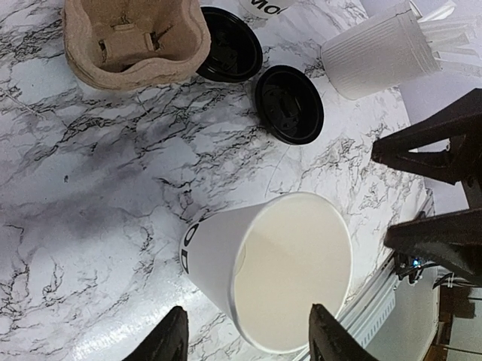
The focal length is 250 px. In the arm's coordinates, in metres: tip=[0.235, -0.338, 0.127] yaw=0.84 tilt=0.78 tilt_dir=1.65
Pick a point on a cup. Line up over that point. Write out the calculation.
Cup: pixel (228, 259)
Going straight down, the gripper lands at: (235, 310)
Offset right in the image ≈ -0.001 m
Offset up in the image ≈ 0.022 m
Image right, in the arm's axes = (cos(yaw), sin(yaw)) = (cos(0.84), sin(0.84)) = (0.667, 0.745)
Image up, in the arm's axes = (-sin(yaw), cos(yaw)) = (-0.745, 0.667)
Move = offset right × image right + offset up × image up = -0.001 × (0.667, 0.745) + 0.022 × (-0.745, 0.667) = (-0.017, 0.014) m
New position = tip + move = (0.235, -0.338) + (-0.017, 0.014) = (0.218, -0.324) m
Distance to move = √((-0.017)² + 0.014²) = 0.022 m
Lined up before moving (within 0.02 m)? 0.022 ≥ 0.02, so no
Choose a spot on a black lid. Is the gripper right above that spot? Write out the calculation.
Black lid: pixel (235, 58)
Going straight down, the gripper lands at: (235, 310)
Offset right in the image ≈ 0.064 m
Offset up in the image ≈ 0.198 m
Image right, in the arm's axes = (cos(yaw), sin(yaw)) = (cos(0.84), sin(0.84)) = (0.667, 0.745)
Image up, in the arm's axes = (-sin(yaw), cos(yaw)) = (-0.745, 0.667)
Move = offset right × image right + offset up × image up = 0.064 × (0.667, 0.745) + 0.198 × (-0.745, 0.667) = (-0.105, 0.180) m
New position = tip + move = (0.235, -0.338) + (-0.105, 0.180) = (0.130, -0.158) m
Distance to move = √((-0.105)² + 0.180²) = 0.208 m
Lined up (within 0.02 m)? 0.208 ≥ 0.02, so no
